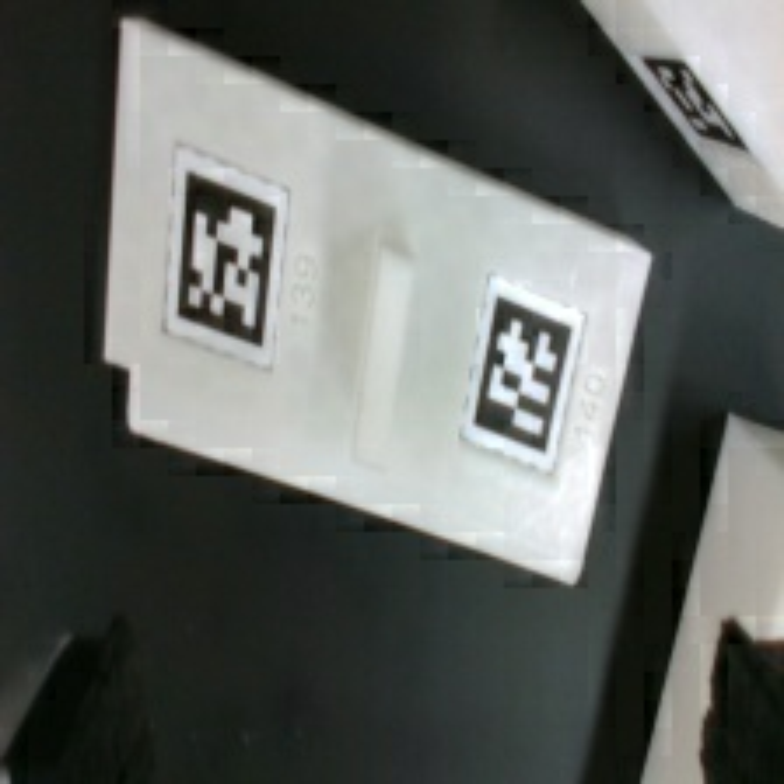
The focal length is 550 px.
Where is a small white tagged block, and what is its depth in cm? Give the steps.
Location: (306, 295)
Endpoints: (115, 219), (617, 394)
Apparent size = √((617 - 115)² + (394 - 219)²) = 532 px
Real size ≈ 12.3 cm
Distance = focal length × real size / apparent size = 550 × 12.3 / 532 = 12.7 cm
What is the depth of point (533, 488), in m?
0.146
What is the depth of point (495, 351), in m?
0.138
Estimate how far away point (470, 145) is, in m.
0.140
